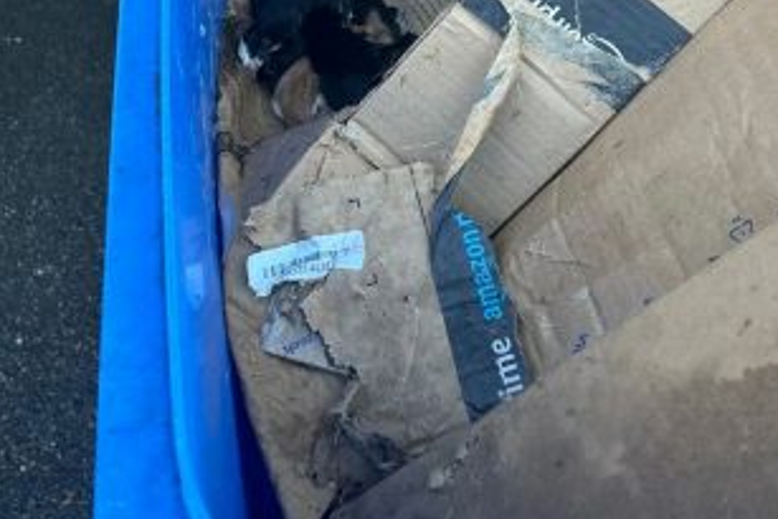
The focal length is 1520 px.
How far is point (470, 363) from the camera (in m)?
0.961
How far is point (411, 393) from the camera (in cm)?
96.1
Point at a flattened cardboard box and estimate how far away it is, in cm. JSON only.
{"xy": [530, 82], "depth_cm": 104.6}
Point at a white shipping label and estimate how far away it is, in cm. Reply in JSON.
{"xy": [305, 259], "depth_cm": 98.4}
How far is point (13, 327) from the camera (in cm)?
137.2
